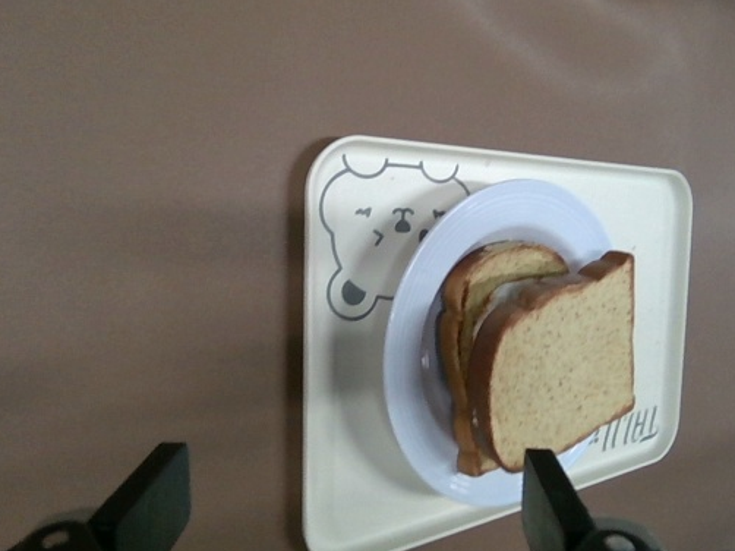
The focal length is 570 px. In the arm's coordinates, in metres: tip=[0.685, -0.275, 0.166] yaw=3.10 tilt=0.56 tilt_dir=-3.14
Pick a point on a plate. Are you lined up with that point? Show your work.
Plate: at (425, 345)
Spot straight below the gripper: (208, 362)
Error right in the image ~ 0.130 m
Error up in the image ~ -0.004 m
Image right, in the arm's axes = (cos(yaw), sin(yaw)) = (cos(3.10), sin(3.10)) = (-0.999, 0.042)
Image up, in the arm's axes = (-sin(yaw), cos(yaw)) = (-0.042, -0.999)
Move = error right * image right + error up * image up = 0.130 * (-0.999, 0.042) + (-0.004) * (-0.042, -0.999) = (-0.130, 0.009) m
Target = tip + move = (0.685, -0.275) + (-0.130, 0.009) = (0.555, -0.266) m
Length of the move = sqrt((-0.130)**2 + 0.009**2) = 0.130 m
Lined up (within 0.02 m)? 0.130 >= 0.02, so no
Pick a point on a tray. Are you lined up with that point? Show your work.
Tray: at (346, 389)
Spot straight below the gripper: (208, 362)
Error right in the image ~ 0.084 m
Error up in the image ~ -0.029 m
Image right, in the arm's axes = (cos(yaw), sin(yaw)) = (cos(3.10), sin(3.10)) = (-0.999, 0.042)
Image up, in the arm's axes = (-sin(yaw), cos(yaw)) = (-0.042, -0.999)
Move = error right * image right + error up * image up = 0.084 * (-0.999, 0.042) + (-0.029) * (-0.042, -0.999) = (-0.083, 0.032) m
Target = tip + move = (0.685, -0.275) + (-0.083, 0.032) = (0.602, -0.243) m
Length of the move = sqrt((-0.083)**2 + 0.032**2) = 0.089 m
Lined up (within 0.02 m)? 0.089 >= 0.02, so no
